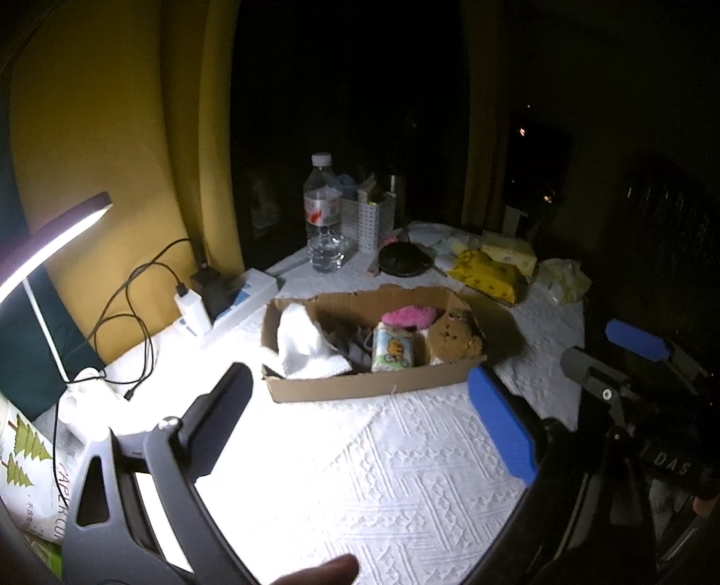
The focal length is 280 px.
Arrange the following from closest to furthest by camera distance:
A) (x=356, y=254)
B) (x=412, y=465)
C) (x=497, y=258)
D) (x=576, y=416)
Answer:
1. (x=412, y=465)
2. (x=576, y=416)
3. (x=497, y=258)
4. (x=356, y=254)

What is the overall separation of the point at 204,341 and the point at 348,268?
31.1 centimetres

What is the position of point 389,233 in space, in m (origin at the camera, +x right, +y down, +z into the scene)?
(0.072, -0.129, 0.620)

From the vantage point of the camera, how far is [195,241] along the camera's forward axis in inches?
14.12

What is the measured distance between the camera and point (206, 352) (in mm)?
358

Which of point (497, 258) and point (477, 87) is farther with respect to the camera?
point (477, 87)

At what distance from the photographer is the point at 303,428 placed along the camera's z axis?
0.932 ft

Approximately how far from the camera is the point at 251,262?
537 millimetres

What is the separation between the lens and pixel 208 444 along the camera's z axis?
69 millimetres

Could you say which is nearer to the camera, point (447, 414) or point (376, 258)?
point (447, 414)

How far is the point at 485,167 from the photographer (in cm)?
81.5

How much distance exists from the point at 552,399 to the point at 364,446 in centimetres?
27.6

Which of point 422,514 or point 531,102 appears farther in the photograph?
point 531,102

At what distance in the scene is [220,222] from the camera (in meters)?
0.368

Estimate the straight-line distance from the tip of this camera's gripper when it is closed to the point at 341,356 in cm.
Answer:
17.5

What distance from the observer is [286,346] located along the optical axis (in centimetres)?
27.9

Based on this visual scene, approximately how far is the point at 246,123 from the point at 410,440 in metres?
0.531

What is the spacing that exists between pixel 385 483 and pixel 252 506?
140 mm

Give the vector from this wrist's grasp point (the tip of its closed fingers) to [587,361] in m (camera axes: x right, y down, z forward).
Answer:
(0.122, 0.003, -0.025)

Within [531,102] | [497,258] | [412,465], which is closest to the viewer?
[412,465]

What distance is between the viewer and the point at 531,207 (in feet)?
3.654

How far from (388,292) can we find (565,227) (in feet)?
6.784

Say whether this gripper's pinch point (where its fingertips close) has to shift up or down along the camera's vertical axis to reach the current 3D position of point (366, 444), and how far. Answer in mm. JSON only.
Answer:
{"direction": "down", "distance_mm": 137}

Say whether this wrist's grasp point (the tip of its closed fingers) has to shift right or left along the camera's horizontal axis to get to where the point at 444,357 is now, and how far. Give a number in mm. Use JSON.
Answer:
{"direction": "right", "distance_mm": 101}

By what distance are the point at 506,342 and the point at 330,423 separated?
11.86 inches

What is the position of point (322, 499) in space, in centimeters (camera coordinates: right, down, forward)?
(-3.6, 21.0, 21.6)

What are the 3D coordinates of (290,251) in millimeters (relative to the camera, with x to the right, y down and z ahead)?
(-153, -86, 602)
